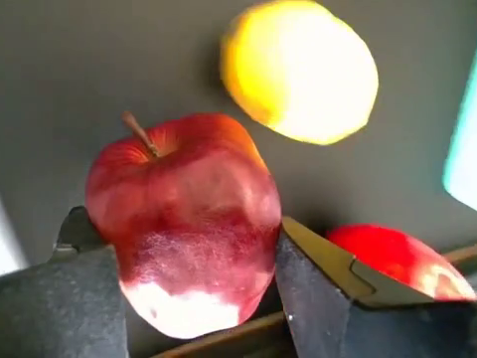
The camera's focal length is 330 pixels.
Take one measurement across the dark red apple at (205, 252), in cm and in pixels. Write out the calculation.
True size ≈ 6.7 cm
Edges: (151, 127), (236, 325)
Apparent size = sqrt((236 - 151)^2 + (325 - 127)^2) = 215 px
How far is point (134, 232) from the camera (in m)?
0.083
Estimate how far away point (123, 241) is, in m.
0.084
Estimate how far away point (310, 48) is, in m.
0.120
